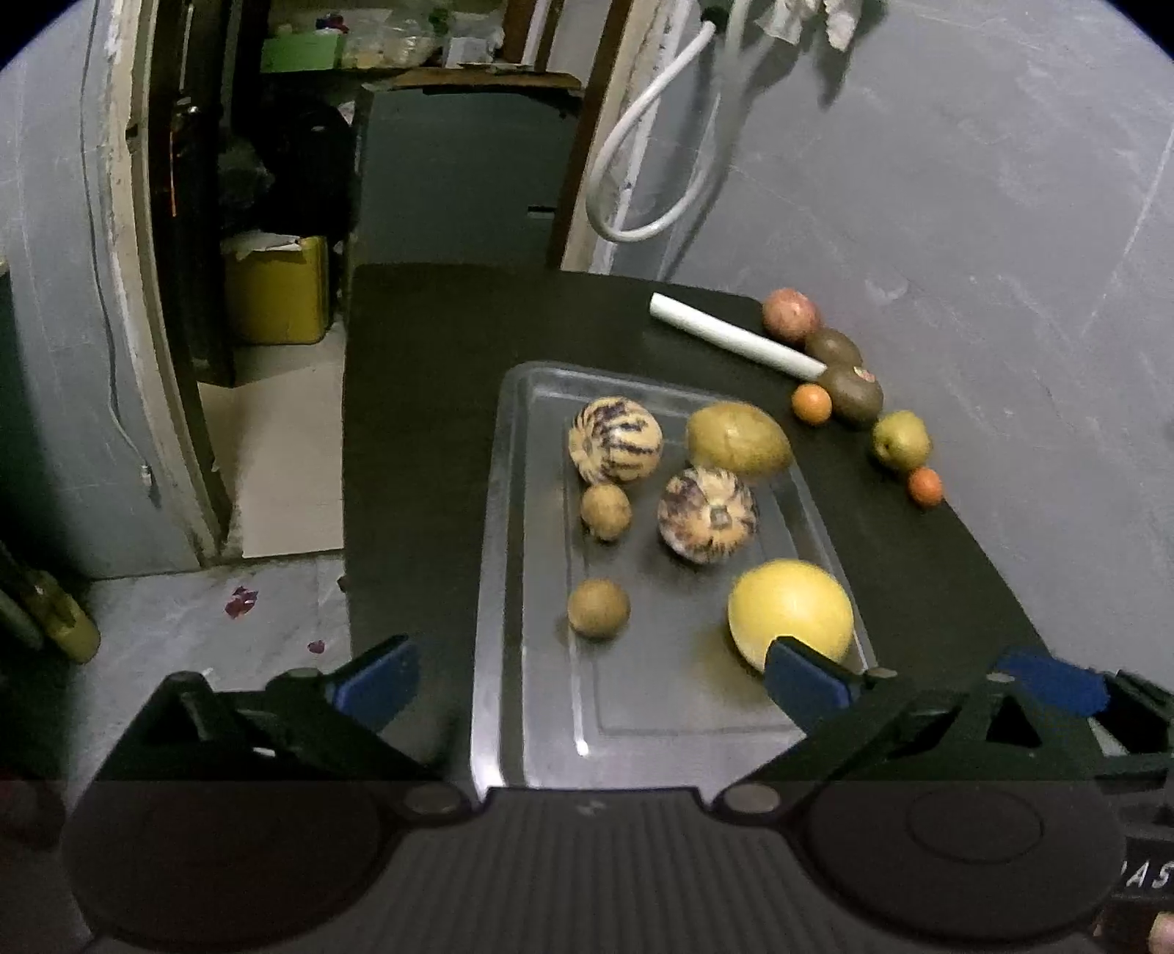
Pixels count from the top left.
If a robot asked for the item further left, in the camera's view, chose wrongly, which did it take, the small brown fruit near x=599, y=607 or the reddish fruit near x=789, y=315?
The reddish fruit.
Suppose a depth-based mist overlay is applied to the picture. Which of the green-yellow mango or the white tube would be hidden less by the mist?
The green-yellow mango.
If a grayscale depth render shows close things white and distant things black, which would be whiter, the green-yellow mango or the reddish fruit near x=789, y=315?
The green-yellow mango.
